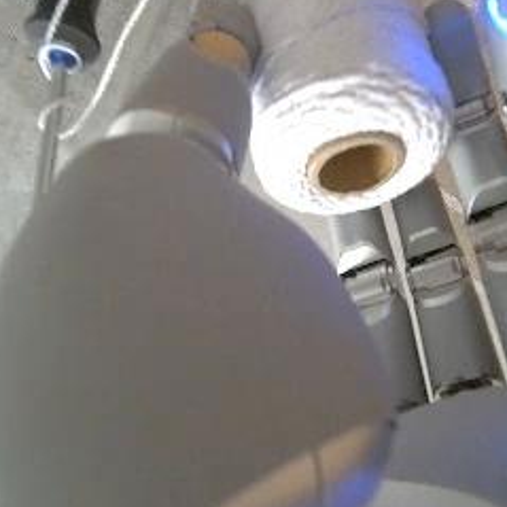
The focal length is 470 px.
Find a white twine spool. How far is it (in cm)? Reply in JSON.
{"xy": [334, 51], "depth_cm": 10.4}
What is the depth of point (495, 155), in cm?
11.7
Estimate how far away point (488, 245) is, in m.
0.114
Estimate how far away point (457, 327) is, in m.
0.124
